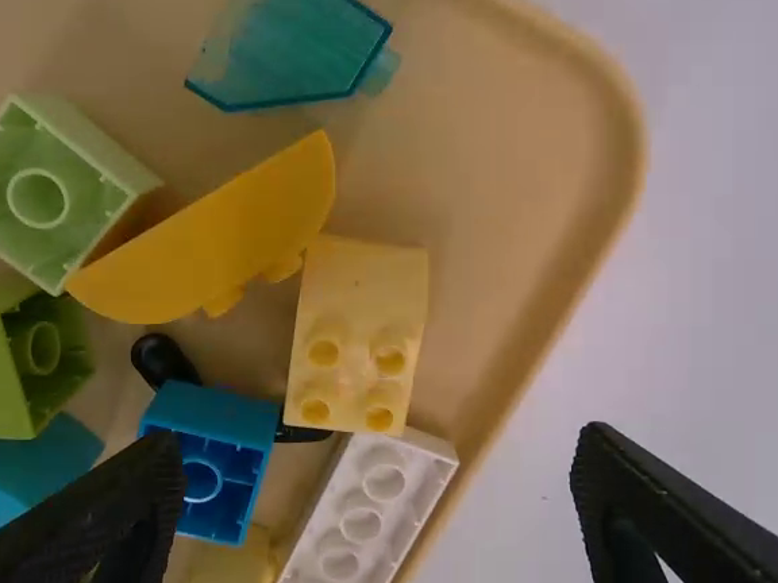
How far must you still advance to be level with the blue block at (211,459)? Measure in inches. 1.0
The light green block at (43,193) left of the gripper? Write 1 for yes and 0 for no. 1
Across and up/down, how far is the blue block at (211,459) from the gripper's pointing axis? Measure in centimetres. left by 4.2, down by 2.8
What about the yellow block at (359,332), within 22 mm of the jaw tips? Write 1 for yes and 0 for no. 0
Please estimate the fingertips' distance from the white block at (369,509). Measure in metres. 0.074
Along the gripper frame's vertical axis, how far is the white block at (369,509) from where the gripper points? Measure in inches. down by 2.5
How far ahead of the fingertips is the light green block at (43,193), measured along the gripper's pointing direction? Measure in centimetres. 4.3
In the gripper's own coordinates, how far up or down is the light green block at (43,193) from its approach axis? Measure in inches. up by 1.4
